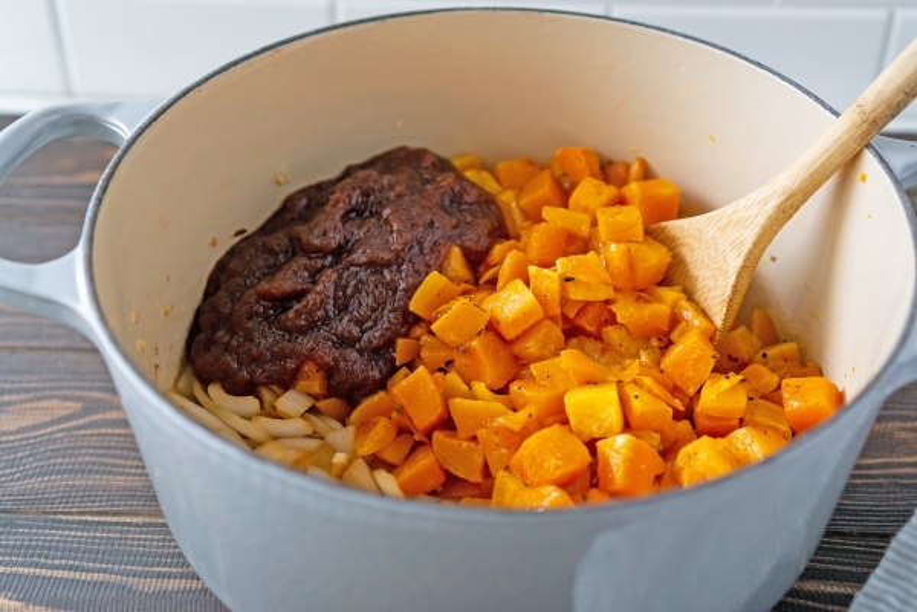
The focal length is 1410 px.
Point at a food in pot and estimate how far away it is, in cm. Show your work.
Location: (546, 363)
Edges: (197, 418), (775, 326)
Span in pixels = sqrt((775 - 197)**2 + (418 - 326)**2) = 585 px
True span ~ 18.4 cm
Depth = focal length * true span / span in pixels = 1410 * 18.4 / 585 = 44.3 cm
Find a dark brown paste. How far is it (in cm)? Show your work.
Location: (338, 276)
Edges: (197, 377), (469, 181)
Span in pixels = sqrt((469 - 197)**2 + (377 - 181)**2) = 335 px
True span ~ 11.1 cm
Depth = focal length * true span / span in pixels = 1410 * 11.1 / 335 = 46.7 cm
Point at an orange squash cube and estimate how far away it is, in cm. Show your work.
Location: (550, 458)
Edges: (509, 467), (587, 449)
Span in pixels = sqrt((587 - 509)**2 + (467 - 449)**2) = 80 px
True span ~ 2.3 cm
Depth = focal length * true span / span in pixels = 1410 * 2.3 / 80 = 40.5 cm
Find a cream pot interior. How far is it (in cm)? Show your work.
Location: (495, 121)
Edges: (129, 152), (893, 188)
Span in pixels = sqrt((893 - 129)**2 + (188 - 152)**2) = 765 px
True span ~ 26.1 cm
Depth = focal length * true span / span in pixels = 1410 * 26.1 / 765 = 48.1 cm
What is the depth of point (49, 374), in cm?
49.0
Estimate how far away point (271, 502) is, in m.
0.34
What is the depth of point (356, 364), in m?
0.46
